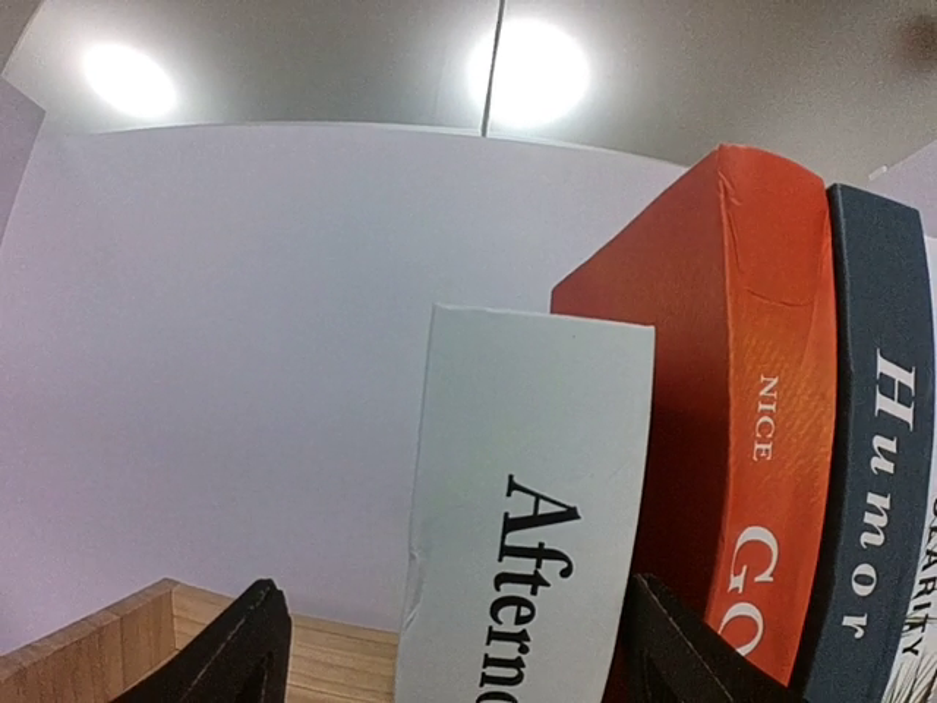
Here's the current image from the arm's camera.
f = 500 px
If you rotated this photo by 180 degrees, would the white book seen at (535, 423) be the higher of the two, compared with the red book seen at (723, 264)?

Yes.

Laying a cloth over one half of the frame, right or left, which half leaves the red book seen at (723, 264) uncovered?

Left.

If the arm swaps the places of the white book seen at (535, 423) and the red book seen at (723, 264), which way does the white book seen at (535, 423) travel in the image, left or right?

Right.

